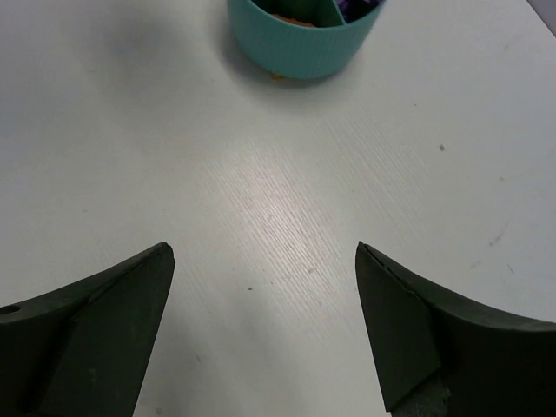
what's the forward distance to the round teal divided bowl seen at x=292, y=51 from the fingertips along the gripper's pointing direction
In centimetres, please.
21.4 cm forward.
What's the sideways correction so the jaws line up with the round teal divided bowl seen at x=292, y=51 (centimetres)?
Approximately 1.7 cm to the right.
